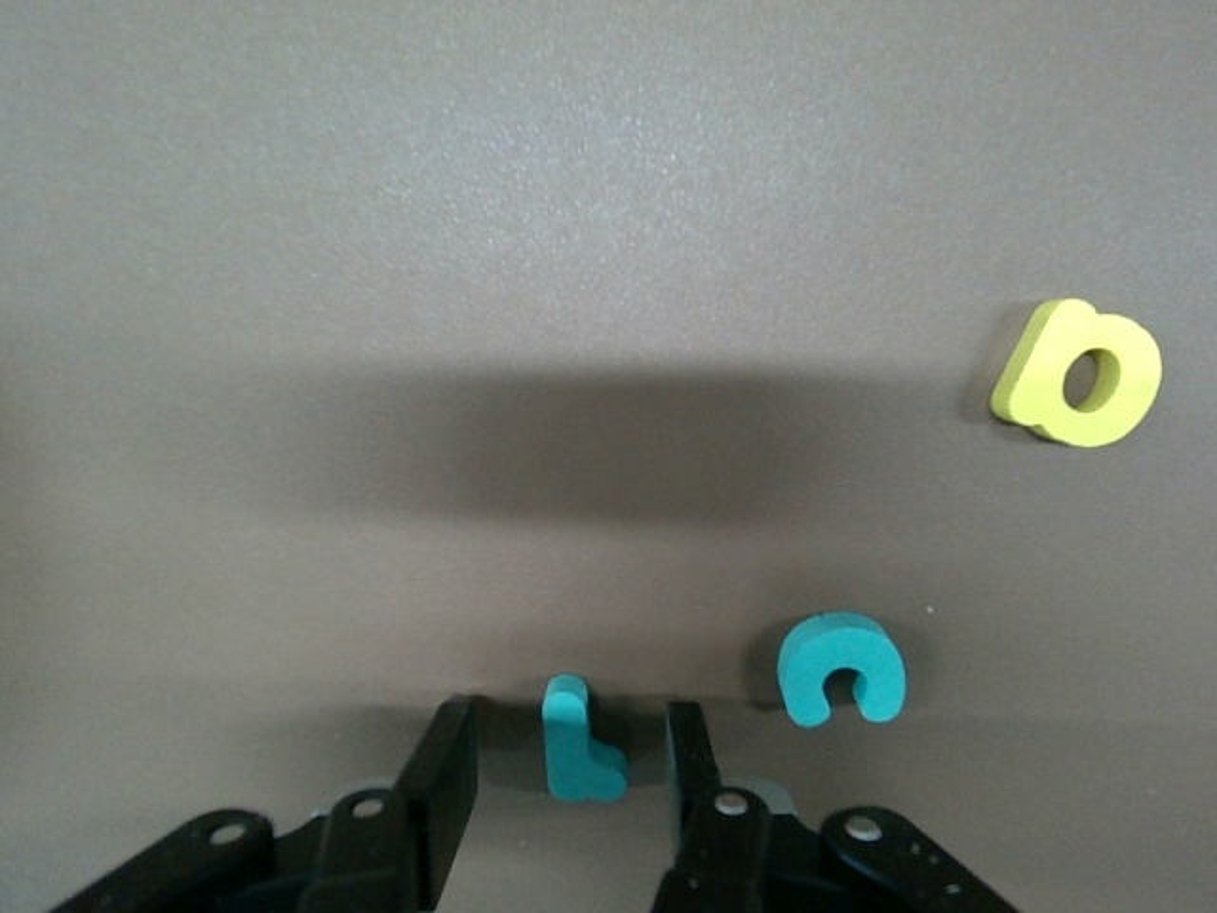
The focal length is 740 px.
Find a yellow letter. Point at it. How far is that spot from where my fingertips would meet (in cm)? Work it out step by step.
Where the fingertips would meet: pixel (568, 743), depth ~ 16.4 cm
Yellow letter: pixel (1067, 328), depth ~ 13.4 cm
Ahead = object depth - fingertip depth = 13.4 - 16.4 = -3.0 cm
Right of the fingertips ~ 9.3 cm
Down from the fingertips ~ -8.7 cm
Total distance = sqrt(ahead**2 + right**2 + down**2) = sqrt((-3.0)**2 + 9.3**2 + (-8.7)**2) = 13.1 cm
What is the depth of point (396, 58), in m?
0.133
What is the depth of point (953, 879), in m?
0.096
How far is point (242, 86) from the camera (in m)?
0.134
